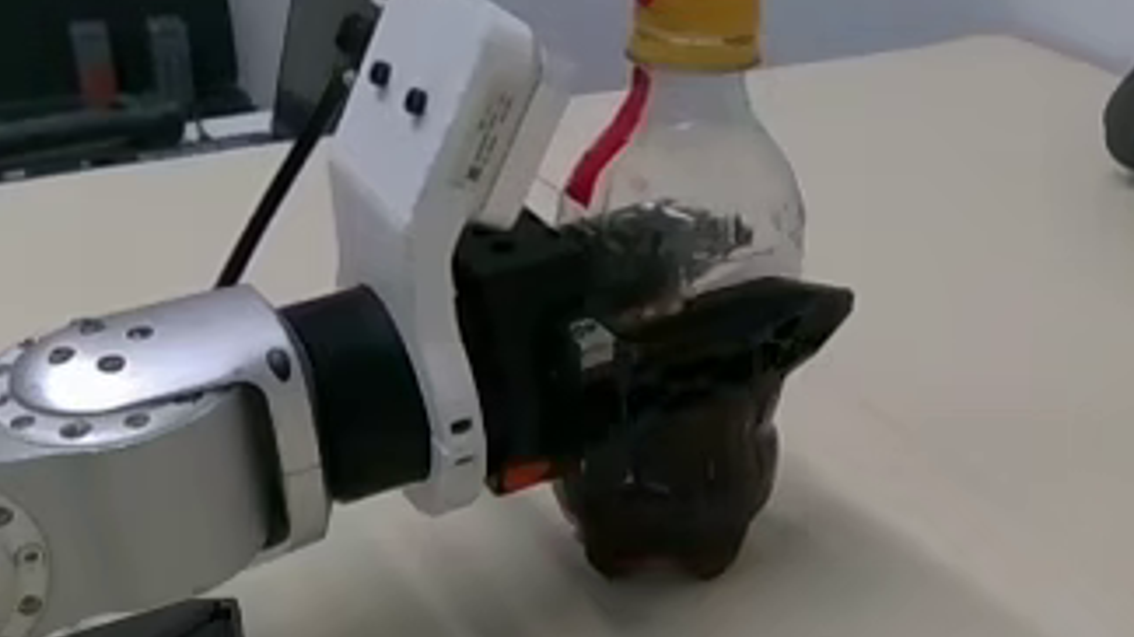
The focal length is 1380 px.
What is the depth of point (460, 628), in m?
0.366
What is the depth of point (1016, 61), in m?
0.882
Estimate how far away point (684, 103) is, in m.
0.342
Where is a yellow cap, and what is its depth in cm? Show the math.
Location: (698, 12)
Edges: (635, 12), (757, 12)
Apparent size = 757 − 635 = 122 px
True size ≈ 3.0 cm
Distance = focal length × true size / apparent size = 1380 × 3.0 / 122 = 33.9 cm
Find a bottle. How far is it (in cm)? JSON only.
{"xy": [691, 169], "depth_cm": 34.4}
